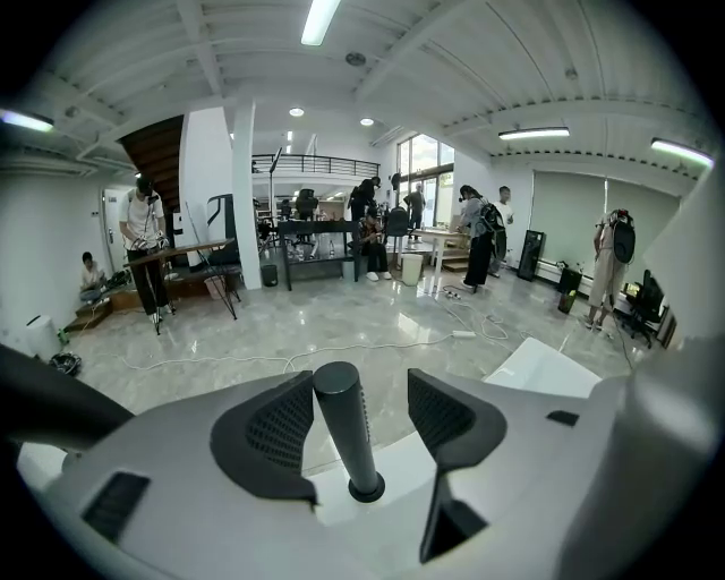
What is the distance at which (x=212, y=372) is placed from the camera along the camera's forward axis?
0.87 metres

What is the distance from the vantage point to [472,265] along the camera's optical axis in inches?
86.03

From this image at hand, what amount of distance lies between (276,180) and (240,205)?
5516 mm

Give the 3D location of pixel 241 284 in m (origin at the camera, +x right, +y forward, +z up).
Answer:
(-1.810, 2.254, 0.063)

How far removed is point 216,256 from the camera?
2061 mm

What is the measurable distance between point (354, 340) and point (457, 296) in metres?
1.50

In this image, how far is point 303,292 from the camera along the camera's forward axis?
2090mm

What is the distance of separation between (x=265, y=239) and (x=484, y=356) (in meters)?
5.04

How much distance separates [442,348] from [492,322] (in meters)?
0.80

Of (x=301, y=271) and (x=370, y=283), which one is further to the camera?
(x=301, y=271)

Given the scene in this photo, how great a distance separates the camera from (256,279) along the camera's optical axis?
2.17 metres

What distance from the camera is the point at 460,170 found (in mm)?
4072

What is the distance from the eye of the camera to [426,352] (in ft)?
3.80

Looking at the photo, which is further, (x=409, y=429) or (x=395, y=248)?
(x=395, y=248)

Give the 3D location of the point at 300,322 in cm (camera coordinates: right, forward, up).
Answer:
(-56.7, 149.9, -30.5)

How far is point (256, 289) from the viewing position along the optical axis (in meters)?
2.15

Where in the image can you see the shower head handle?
[343,431]

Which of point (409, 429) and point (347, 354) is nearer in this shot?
point (409, 429)
